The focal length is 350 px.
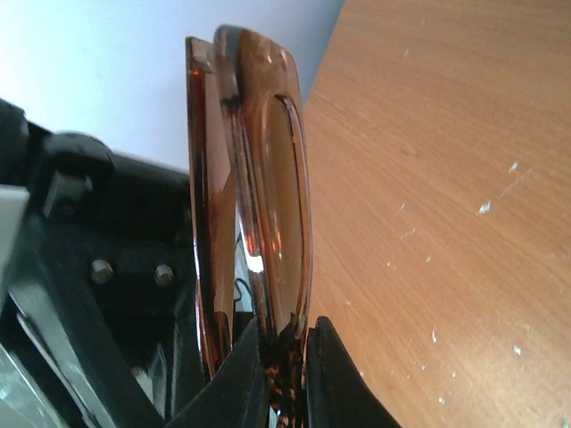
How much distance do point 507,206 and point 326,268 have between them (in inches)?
10.10

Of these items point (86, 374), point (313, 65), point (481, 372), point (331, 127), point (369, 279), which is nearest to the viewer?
point (86, 374)

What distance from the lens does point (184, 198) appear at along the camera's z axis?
0.138 metres

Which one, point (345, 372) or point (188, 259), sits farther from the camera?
point (188, 259)

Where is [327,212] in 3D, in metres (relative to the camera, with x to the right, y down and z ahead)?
(0.061, 0.000, 0.503)

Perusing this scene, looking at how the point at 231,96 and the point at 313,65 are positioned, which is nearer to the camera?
the point at 231,96

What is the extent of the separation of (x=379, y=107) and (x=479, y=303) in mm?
259

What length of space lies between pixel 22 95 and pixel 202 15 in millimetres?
332

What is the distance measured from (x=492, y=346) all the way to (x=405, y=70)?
29.8 cm

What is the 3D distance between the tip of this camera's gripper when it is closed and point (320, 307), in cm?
40.0

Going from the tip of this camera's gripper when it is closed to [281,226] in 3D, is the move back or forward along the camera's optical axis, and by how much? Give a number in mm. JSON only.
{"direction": "back", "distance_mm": 20}

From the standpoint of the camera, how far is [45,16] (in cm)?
53.2

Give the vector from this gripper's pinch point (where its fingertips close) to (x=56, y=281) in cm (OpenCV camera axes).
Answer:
(-6.6, -1.3, 0.2)

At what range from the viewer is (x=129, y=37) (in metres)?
0.577

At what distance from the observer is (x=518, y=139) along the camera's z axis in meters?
0.267

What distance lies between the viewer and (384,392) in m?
0.352

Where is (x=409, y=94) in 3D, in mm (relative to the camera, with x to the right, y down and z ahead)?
(139, -132, 386)

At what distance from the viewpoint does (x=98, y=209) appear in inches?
4.77

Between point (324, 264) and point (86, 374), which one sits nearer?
point (86, 374)

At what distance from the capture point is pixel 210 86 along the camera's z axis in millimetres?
84

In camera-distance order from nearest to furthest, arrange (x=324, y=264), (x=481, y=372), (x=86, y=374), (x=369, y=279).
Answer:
(x=86, y=374) → (x=481, y=372) → (x=369, y=279) → (x=324, y=264)

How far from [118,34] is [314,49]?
0.345m

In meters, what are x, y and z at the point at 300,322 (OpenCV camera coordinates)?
(0.003, 0.024, 0.076)

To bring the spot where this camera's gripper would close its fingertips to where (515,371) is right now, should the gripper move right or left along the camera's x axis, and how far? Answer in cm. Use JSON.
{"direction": "right", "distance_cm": 16.1}

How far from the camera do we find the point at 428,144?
35.1cm

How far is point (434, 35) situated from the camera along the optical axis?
14.37 inches

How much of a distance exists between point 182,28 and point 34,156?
22.36 inches
